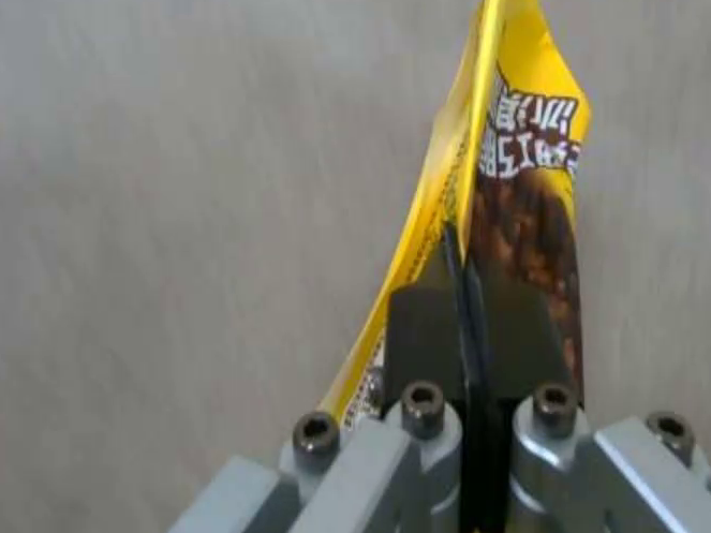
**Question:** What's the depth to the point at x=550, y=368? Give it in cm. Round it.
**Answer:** I'd say 10 cm.

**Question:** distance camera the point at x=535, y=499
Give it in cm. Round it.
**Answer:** It's about 9 cm away.

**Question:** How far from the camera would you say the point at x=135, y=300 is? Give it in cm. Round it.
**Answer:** Its depth is about 21 cm.

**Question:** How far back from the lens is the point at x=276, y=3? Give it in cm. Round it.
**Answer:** Roughly 30 cm from the viewpoint.

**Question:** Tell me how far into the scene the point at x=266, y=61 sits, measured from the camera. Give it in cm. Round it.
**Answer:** Roughly 27 cm.

